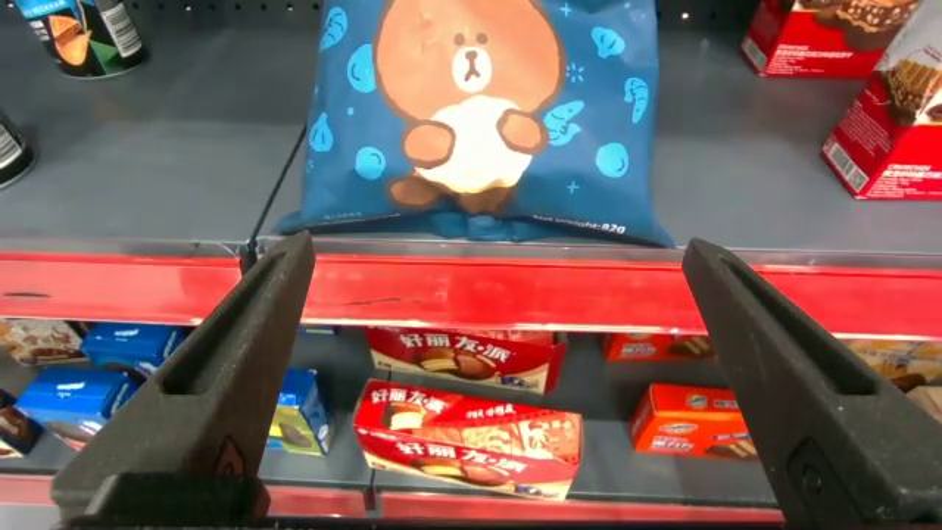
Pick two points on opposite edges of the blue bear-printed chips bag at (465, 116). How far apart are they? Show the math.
Actual span ≈ 16.7 cm
Edge pixels: (311, 112), (653, 122)
Apparent span = √((653 − 311)² + (122 − 112)²) = 342 px
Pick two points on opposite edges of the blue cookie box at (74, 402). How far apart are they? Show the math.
Actual span ≈ 5.7 cm
Edge pixels: (72, 422), (80, 368)
Apparent span = √((80 − 72)² + (422 − 368)²) = 55 px
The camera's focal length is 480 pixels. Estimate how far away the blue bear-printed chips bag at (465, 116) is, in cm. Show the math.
Depth = focal length × actual span ÷ apparent span = 480 × 16.7 ÷ 342 = 23.4 cm
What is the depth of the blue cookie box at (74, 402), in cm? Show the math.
Depth = focal length × actual span ÷ apparent span = 480 × 5.7 ÷ 55 = 49.7 cm
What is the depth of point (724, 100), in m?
0.36
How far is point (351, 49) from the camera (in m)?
0.22
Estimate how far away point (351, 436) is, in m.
0.61
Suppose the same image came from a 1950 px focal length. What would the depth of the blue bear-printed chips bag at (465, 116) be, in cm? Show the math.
Depth = focal length × actual span ÷ apparent span = 1950 × 16.7 ÷ 342 = 95.2 cm
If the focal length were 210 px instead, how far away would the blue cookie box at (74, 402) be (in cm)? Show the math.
Depth = focal length × actual span ÷ apparent span = 210 × 5.7 ÷ 55 = 21.8 cm
